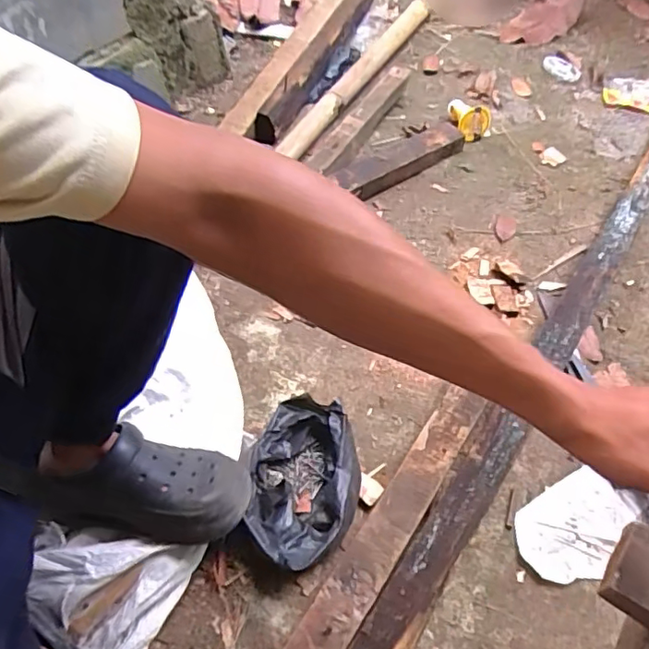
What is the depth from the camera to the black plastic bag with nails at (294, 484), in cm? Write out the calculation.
Edge pixels: (308, 394), (287, 573)
True size parallel to the image plane ≈ 23.0 cm
Size in the image = √((308 − 287)² + (573 − 394)²) = 180 px
Focal length ≈ 570 px
Distance = focal length × true size ÷ size in the image = 570 × 23.0 ÷ 180 = 72.8 cm
